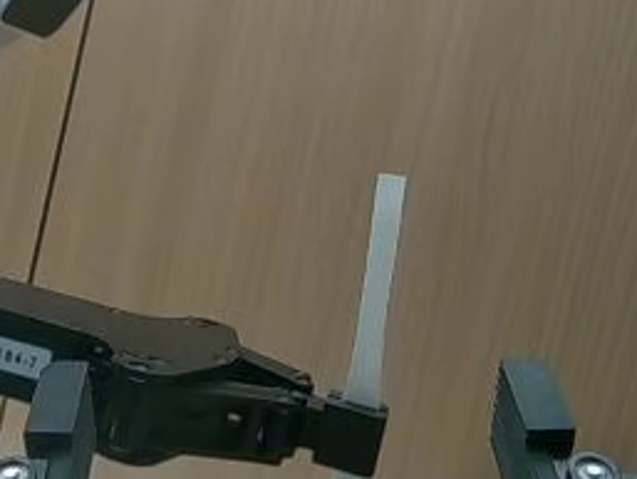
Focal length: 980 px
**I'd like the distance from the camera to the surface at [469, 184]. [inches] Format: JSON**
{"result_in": 20.3}

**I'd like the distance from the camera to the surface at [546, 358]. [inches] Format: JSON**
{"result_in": 19.2}

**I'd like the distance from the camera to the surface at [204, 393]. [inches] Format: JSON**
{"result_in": 10.7}

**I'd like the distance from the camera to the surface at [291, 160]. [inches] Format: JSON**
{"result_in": 22.8}

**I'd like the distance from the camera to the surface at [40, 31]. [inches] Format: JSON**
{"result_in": 11.8}

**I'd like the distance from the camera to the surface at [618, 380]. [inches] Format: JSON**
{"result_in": 18.4}

